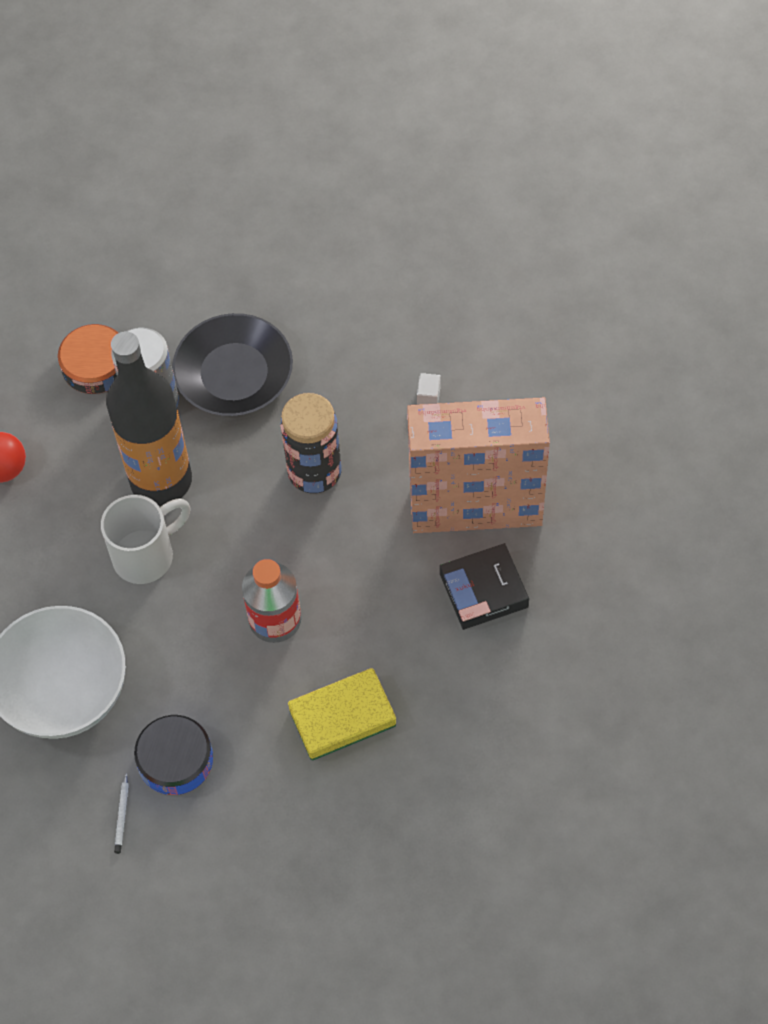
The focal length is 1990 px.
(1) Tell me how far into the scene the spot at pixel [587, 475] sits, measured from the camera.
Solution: Roughly 7.8 feet
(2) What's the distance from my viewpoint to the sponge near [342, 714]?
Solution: Roughly 7.3 feet
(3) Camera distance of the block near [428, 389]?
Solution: Roughly 7.9 feet
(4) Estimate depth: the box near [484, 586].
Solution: Roughly 7.5 feet
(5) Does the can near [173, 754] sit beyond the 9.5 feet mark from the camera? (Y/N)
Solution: N
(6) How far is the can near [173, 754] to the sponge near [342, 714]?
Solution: Roughly 0.6 feet
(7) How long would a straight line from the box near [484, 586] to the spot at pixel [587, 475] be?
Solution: Roughly 0.7 feet
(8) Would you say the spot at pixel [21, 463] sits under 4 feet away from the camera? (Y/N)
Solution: N
